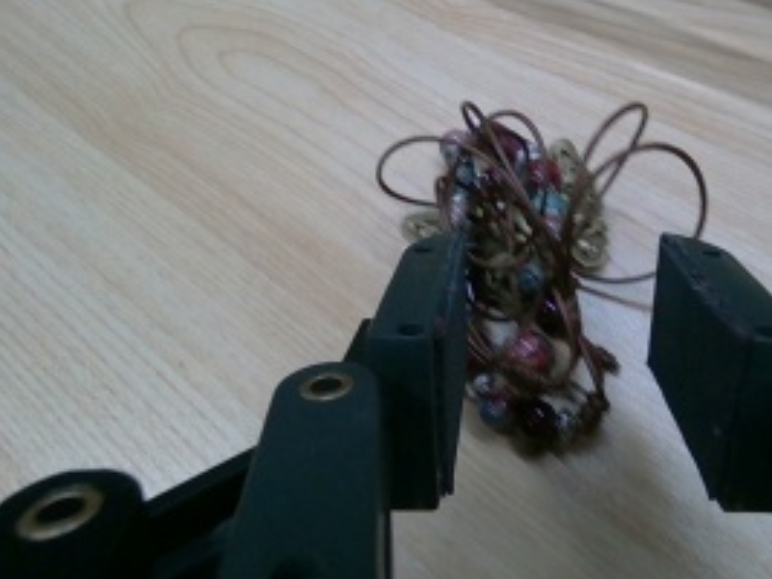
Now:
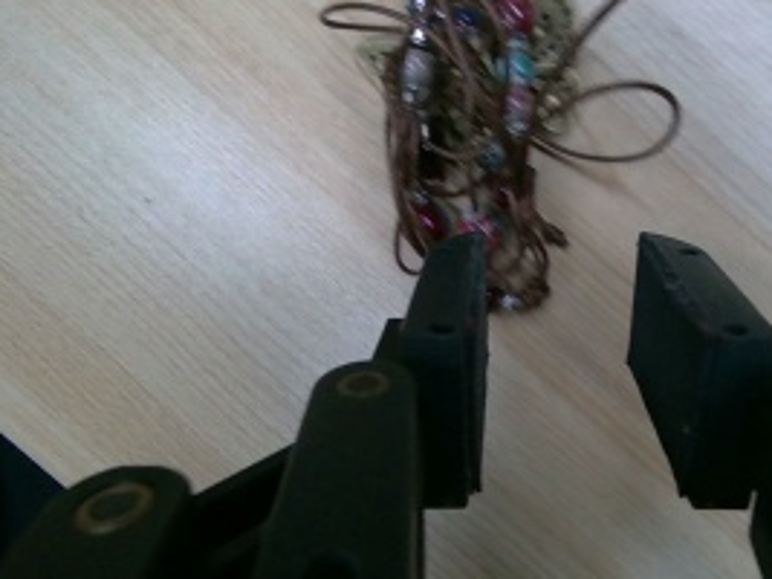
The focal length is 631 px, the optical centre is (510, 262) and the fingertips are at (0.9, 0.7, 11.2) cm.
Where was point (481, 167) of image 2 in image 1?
[522, 284]
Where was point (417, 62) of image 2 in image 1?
[460, 196]
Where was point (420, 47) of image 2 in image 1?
[463, 186]
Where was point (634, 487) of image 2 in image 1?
out of view
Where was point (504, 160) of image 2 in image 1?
[544, 279]
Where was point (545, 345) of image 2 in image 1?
[612, 483]
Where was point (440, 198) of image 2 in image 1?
[486, 322]
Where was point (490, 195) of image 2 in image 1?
[533, 315]
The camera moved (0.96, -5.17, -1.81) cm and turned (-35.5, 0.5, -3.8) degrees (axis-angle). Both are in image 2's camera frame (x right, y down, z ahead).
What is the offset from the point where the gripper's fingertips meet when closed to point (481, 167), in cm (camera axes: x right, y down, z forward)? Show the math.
In image 1: (522, 284)
Lens distortion: small
Corrected for the turn = (522, 284) rotated by (35.5, -0.5, 3.8) degrees = (531, -155)
Parallax in y = -155 − 167 = -322 px
Pixels from centre = -155 − 262 = -417 px
Depth = (focal length × move down − pixels from centre × move ahead) / parallax = (631 × (-5.17) − (-417) × (-1.81)) / (-322) = (-3262.27 − 754.77) / (-322) = -4017.04 / (-322) = 12.5 cm
Right of the camera = (x − centre x) × depth / focal length = (481 − 510) × 12.5 / 631 = -0.6 cm
Down from the camera = (y − centre y) × depth / focal length = (167 − 262) × 12.5 / 631 = -1.9 cm
Offset = (right, down, depth) − fingertips = (-0.6, -1.9, 12.5) − (0.9, 0.7, 11.2) = (-1.5, -2.6, 1.3) cm
Between the fingers? no
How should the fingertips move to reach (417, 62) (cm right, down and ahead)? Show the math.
In image 1: (460, 196)
Lens distortion: small
Corrected for the turn = (460, 196) rotated by (35.5, -0.5, 3.8) degrees = (459, -301)
Parallax in y = -301 − 62 = -363 px
Pixels from centre = -301 − 262 = -563 px
Depth = (focal length × move down − pixels from centre × move ahead) / parallax = (631 × (-5.17) − (-563) × (-1.81)) / (-363) = (-3262.27 − 1019.03) / (-363) = -4281.3 / (-363) = 11.8 cm
Right of the camera = (x − centre x) × depth / focal length = (417 − 510) × 11.8 / 631 = -1.7 cm
Down from the camera = (y − centre y) × depth / focal length = (62 − 262) × 11.8 / 631 = -3.7 cm
Offset = (right, down, depth) − fingertips = (-1.7, -3.7, 11.8) − (0.9, 0.7, 11.2) = (-2.6, -4.4, 0.6) cm
Between the fingers? no
